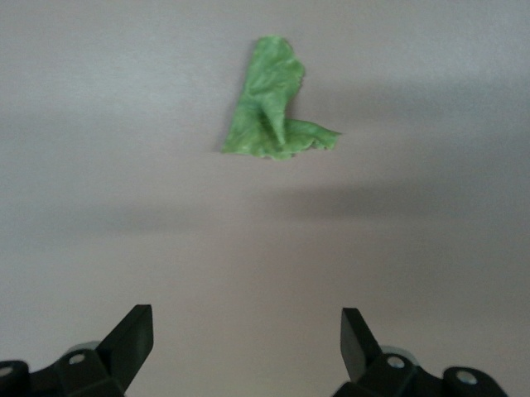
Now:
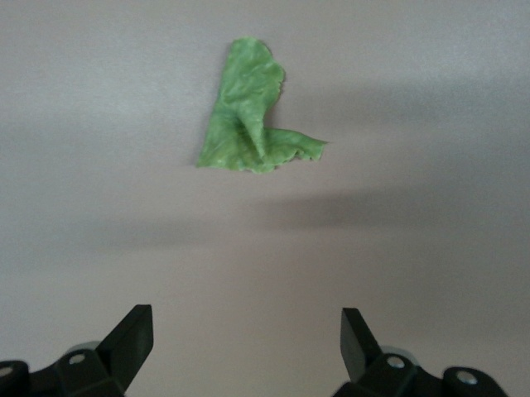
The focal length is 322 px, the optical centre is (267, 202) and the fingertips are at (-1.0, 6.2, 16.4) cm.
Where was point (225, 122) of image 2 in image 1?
[249, 113]
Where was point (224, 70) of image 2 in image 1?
[250, 65]
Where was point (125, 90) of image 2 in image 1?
[157, 81]
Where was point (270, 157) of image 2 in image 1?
[289, 145]
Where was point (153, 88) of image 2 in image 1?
[182, 79]
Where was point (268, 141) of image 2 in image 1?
[288, 131]
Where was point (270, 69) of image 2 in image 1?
[291, 64]
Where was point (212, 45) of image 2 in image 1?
[239, 41]
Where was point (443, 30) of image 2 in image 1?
[450, 33]
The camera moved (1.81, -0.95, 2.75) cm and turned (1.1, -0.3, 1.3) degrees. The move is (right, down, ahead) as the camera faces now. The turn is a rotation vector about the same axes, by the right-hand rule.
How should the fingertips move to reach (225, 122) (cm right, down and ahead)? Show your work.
In image 1: (249, 113)
Lens distortion: small
Corrected for the turn = (249, 113) rotated by (-1.1, 0.3, -1.3) degrees = (249, 120)
Parallax in x = 249 - 225 = 24 px
Pixels from centre = 249 - 267 = -18 px
Depth = (focal length * move right - pixels from centre * move ahead) / parallax = (322 * 1.81 - (-18) * 2.75) / 24 = (582.82 - (-49.5)) / 24 = 632.32 / 24 = 26.3 cm
Right of the camera = (x - centre x) * depth / focal length = (225 - 267) * 26.3 / 322 = -3.4 cm
Down from the camera = (y - centre y) * depth / focal length = (122 - 202) * 26.3 / 322 = -6.5 cm
From the fingertips = (right, down, depth) - fingertips = (-3.4, -6.5, 26.3) - (-1.0, 6.2, 16.4) = (-2.4, -12.7, 9.9) cm
Between the fingers? no
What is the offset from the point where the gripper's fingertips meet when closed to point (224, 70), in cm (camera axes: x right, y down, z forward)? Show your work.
In image 1: (250, 65)
Lens distortion: small
Corrected for the turn = (250, 65) rotated by (-1.1, 0.3, -1.3) degrees = (249, 73)
Parallax in x = 249 - 224 = 25 px
Pixels from centre = 249 - 267 = -18 px
Depth = (focal length * move right - pixels from centre * move ahead) / parallax = (322 * 1.81 - (-18) * 2.75) / 25 = (582.82 - (-49.5)) / 25 = 632.32 / 25 = 25.3 cm
Right of the camera = (x - centre x) * depth / focal length = (224 - 267) * 25.3 / 322 = -3.4 cm
Down from the camera = (y - centre y) * depth / focal length = (70 - 202) * 25.3 / 322 = -10.4 cm
From the fingertips = (right, down, depth) - fingertips = (-3.4, -10.4, 25.3) - (-1.0, 6.2, 16.4) = (-2.4, -16.6, 8.9) cm
Between the fingers? no
